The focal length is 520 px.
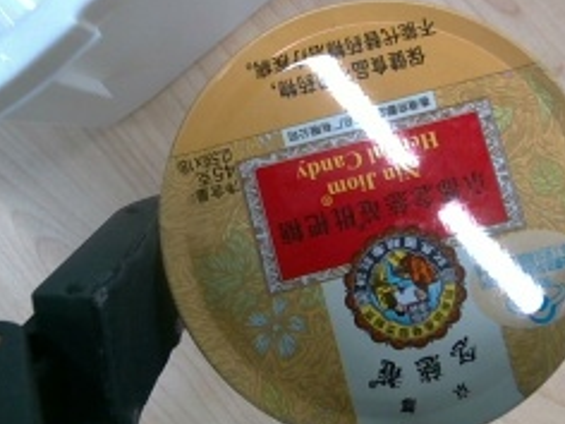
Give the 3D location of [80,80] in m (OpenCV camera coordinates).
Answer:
(-0.054, -0.036, 0.145)

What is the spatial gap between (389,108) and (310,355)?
3.6cm

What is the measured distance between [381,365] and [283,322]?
0.015 m

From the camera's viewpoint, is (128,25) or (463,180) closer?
(463,180)

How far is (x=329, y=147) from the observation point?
0.240 ft

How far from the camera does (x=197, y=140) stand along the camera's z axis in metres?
0.075

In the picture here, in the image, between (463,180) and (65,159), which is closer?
(463,180)

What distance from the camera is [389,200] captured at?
0.237 ft

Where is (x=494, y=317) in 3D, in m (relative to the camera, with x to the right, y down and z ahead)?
(0.030, 0.015, 0.071)

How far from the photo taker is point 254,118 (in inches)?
2.92

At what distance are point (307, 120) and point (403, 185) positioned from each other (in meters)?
0.016

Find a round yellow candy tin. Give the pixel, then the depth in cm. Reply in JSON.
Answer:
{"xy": [381, 223], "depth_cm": 7.2}

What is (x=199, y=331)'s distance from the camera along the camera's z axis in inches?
2.98

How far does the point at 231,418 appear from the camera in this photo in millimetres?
240

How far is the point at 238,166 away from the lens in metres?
0.074

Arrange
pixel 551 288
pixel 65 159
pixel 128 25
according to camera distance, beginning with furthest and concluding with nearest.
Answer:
1. pixel 65 159
2. pixel 128 25
3. pixel 551 288

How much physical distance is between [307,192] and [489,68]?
0.104 ft

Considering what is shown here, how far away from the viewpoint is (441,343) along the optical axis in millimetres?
72
